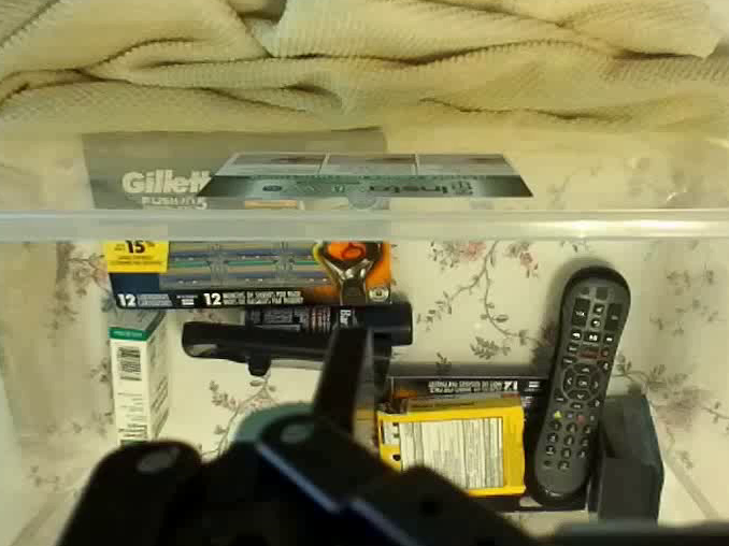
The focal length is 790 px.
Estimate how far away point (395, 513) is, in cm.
9.1
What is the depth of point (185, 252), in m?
0.557
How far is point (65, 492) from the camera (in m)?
0.649
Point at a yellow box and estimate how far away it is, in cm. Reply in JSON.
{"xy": [446, 433], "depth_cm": 59.5}
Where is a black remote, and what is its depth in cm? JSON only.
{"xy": [594, 310], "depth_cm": 57.0}
